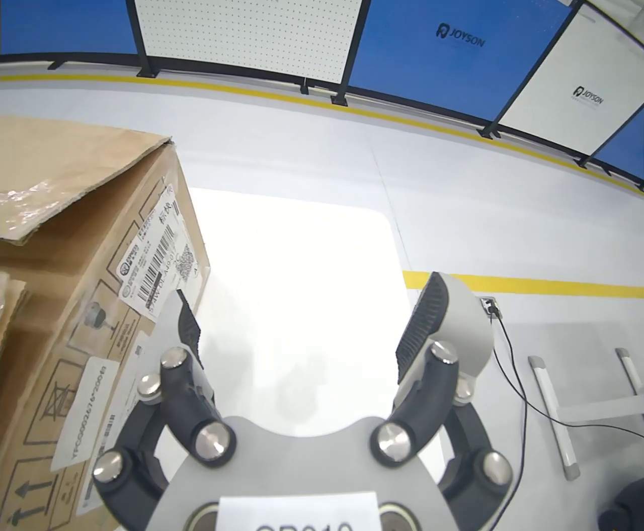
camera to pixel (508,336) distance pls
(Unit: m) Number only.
1.039
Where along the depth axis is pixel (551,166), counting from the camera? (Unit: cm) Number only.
215.8
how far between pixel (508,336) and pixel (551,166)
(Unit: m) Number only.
2.237
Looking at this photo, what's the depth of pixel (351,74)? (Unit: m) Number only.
1.800
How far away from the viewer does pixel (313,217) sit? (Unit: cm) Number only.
35.7
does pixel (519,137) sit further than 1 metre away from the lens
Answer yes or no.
yes
